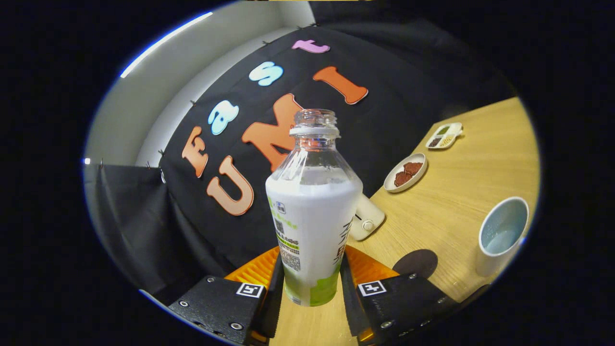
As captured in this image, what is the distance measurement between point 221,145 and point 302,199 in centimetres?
92.7

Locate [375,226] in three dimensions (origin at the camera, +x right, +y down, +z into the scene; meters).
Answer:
(0.165, 0.141, 0.374)

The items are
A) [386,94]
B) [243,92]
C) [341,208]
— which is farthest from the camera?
[243,92]

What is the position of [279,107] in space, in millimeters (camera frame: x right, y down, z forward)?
(-166, -426, 725)

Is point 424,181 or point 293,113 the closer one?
point 424,181

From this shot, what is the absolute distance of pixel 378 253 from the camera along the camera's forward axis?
0.287 meters

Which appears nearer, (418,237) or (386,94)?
(418,237)

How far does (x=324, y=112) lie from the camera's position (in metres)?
0.087

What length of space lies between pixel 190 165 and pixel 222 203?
424mm

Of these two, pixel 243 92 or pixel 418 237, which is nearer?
pixel 418 237

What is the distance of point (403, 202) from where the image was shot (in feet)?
1.260

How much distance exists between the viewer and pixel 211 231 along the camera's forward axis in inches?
32.59

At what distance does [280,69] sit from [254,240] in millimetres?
1195

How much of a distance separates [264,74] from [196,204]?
1083 millimetres

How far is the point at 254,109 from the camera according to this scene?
2.484ft

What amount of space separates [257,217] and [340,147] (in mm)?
588

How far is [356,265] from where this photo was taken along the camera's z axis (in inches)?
3.80

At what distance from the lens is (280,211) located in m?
0.082

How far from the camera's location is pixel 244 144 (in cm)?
76.6

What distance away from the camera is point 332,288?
0.371 ft

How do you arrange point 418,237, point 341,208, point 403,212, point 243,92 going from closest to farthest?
point 341,208 → point 418,237 → point 403,212 → point 243,92

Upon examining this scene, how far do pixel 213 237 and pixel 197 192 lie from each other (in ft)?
1.180

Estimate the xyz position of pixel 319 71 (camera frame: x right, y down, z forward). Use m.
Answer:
(0.042, -0.716, 0.705)
